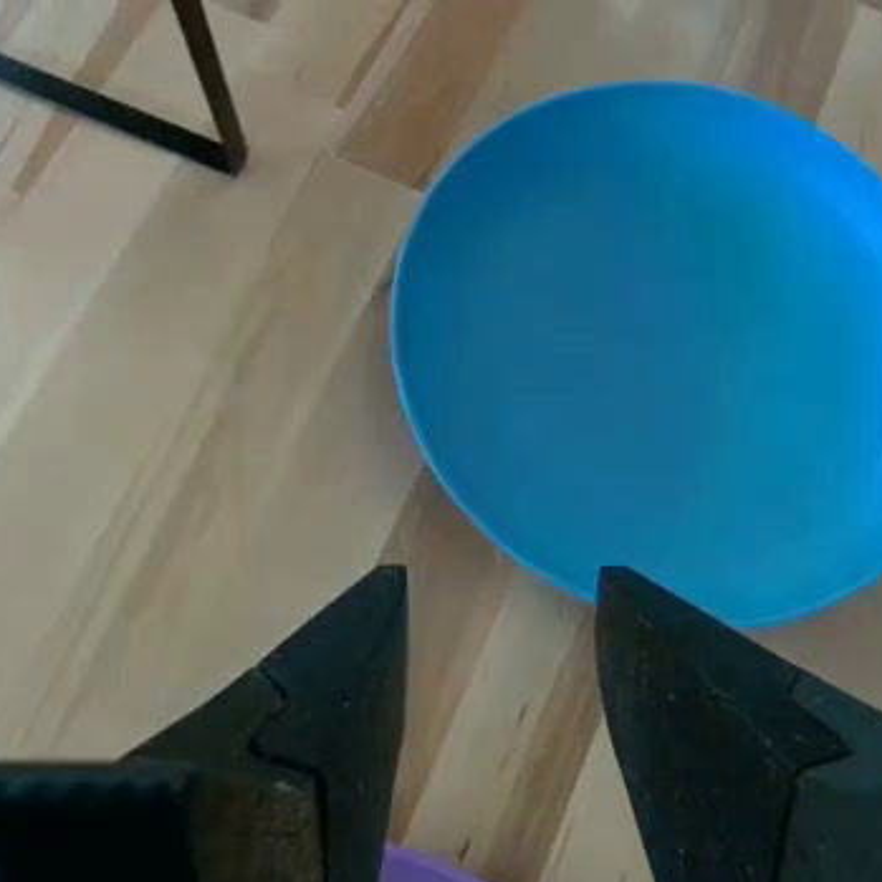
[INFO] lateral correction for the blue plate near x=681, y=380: Right.
